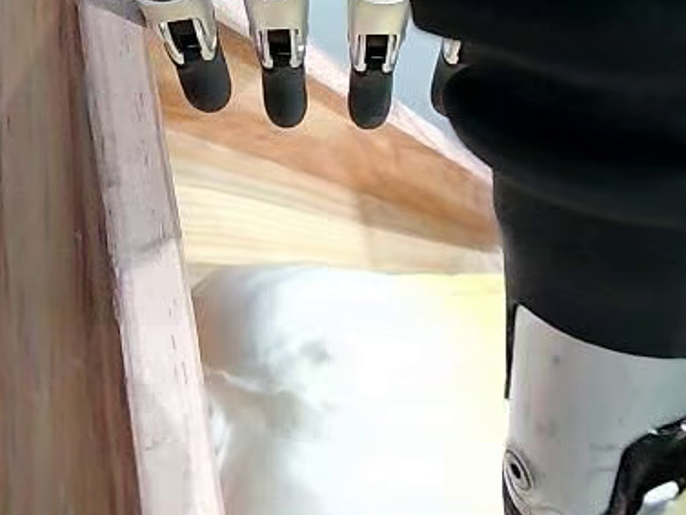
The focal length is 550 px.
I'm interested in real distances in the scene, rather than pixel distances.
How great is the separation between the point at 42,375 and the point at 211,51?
0.086 m

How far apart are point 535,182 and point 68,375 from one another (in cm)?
8.3

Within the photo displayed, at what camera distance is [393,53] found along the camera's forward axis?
15.8 centimetres

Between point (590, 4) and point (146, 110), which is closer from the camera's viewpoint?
point (590, 4)

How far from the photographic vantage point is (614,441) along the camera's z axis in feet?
0.262

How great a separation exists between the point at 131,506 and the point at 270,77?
12.5 centimetres

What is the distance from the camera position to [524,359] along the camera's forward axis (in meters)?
0.083

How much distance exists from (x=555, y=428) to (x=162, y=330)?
0.219 ft

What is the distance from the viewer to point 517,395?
0.088 metres

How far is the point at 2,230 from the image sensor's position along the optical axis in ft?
0.365

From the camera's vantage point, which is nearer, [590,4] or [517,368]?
[590,4]

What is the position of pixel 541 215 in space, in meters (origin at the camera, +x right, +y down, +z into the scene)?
(0.024, -0.005, 0.068)

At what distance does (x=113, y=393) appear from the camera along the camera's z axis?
0.295ft

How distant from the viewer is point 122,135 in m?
0.104

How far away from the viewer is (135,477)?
8.6 centimetres

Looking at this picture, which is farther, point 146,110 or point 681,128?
point 146,110

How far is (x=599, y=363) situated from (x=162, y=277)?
7.3cm

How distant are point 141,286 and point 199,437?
0.028m

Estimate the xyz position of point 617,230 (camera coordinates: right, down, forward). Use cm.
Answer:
(3.1, -0.3, 6.2)

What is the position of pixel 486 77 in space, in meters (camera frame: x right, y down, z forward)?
(0.016, -0.021, 0.063)

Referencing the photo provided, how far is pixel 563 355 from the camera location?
3.03 inches
